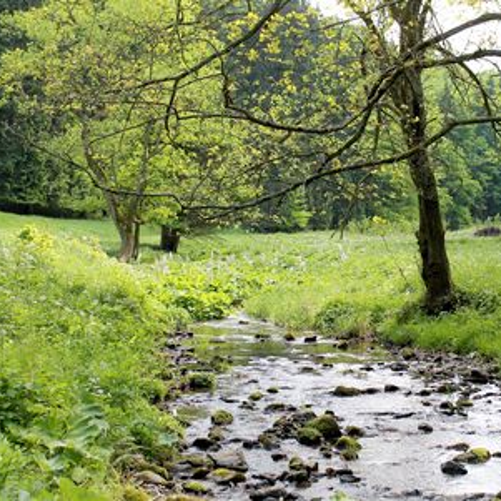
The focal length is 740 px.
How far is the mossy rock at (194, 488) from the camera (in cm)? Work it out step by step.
Opposite edges: (181, 485), (210, 489)
True span: about 23.8 cm
Span in the image = sqrt((210 - 181)^2 + (489 - 485)^2) = 29 px
Depth = focal length * true span / span in the image = 740 * 23.8 / 29 = 607.3 cm
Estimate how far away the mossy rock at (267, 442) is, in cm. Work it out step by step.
Opposite edges: (257, 440), (279, 440)
True span: about 23.3 cm
Span in the image = 279 - 257 = 22 px
Depth = focal length * true span / span in the image = 740 * 23.3 / 22 = 783.7 cm
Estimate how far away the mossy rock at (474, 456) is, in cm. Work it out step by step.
Opposite edges: (454, 457), (491, 456)
True span: about 35.7 cm
Span in the image = sqrt((491 - 454)^2 + (457 - 456)^2) = 37 px
Depth = focal length * true span / span in the image = 740 * 35.7 / 37 = 714.0 cm
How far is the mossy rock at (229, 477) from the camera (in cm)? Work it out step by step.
Opposite edges: (208, 476), (245, 476)
True span: about 31.9 cm
Span in the image = 245 - 208 = 37 px
Depth = focal length * true span / span in the image = 740 * 31.9 / 37 = 638.0 cm
